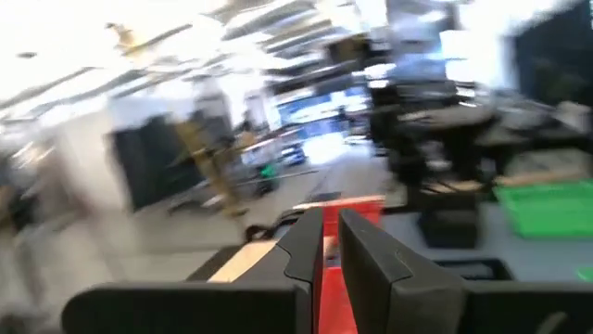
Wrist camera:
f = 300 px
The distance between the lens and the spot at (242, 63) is 444 cm.
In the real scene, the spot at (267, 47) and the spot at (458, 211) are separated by 429 cm, point to point.
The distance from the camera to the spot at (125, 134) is 421 cm.
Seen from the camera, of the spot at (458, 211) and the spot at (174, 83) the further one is the spot at (174, 83).
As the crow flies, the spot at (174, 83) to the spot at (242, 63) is 101 cm.
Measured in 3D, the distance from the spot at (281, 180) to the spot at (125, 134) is 236 cm.
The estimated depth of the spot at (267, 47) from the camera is 441 cm.
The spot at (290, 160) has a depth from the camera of 480 cm.
